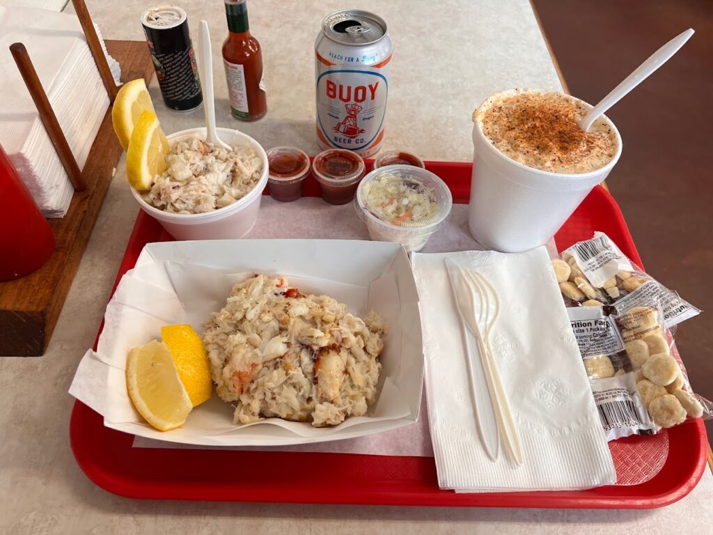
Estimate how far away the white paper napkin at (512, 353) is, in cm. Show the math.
Edge pixels: (514, 253), (514, 492)
Actual span across the view ≈ 16.5 cm
Span in the image = 492 − 253 = 239 px
Focal length ≈ 520 px
Depth = focal length × actual span ÷ span in the image = 520 × 16.5 ÷ 239 = 35.9 cm
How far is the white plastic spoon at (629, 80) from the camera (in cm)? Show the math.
Edge pixels: (580, 127), (692, 29)
Actual span across the view ≈ 10.4 cm
Span in the image = √((692 − 580)² + (127 − 29)²) = 149 px
Depth = focal length × actual span ÷ span in the image = 520 × 10.4 ÷ 149 = 36.3 cm
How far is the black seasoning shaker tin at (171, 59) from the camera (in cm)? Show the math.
Edge pixels: (161, 6), (183, 111)
Actual span across the view ≈ 10.3 cm
Span in the image = √((183 − 161)² + (111 − 6)²) = 107 px
Depth = focal length × actual span ÷ span in the image = 520 × 10.3 ÷ 107 = 50.1 cm
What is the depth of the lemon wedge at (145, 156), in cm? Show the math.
Edge pixels: (153, 113), (139, 192)
Actual span across the view ≈ 6.0 cm
Span in the image = √((153 − 139)² + (192 − 113)²) = 80 px
Depth = focal length × actual span ÷ span in the image = 520 × 6.0 ÷ 80 = 39.0 cm
